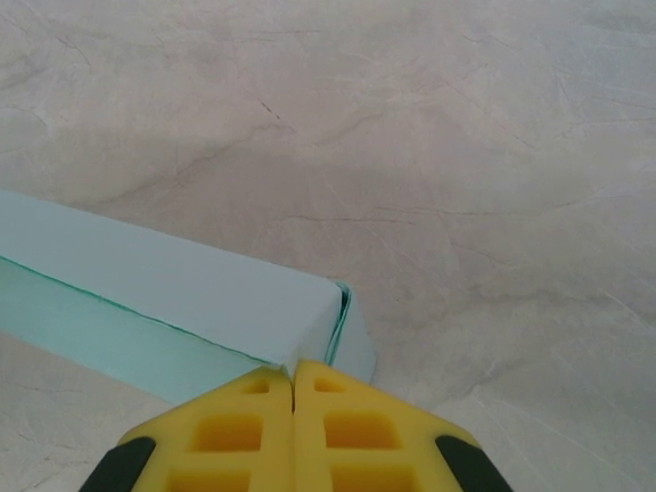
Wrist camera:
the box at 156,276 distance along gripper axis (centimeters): 2.4
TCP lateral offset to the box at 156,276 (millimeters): left by 33
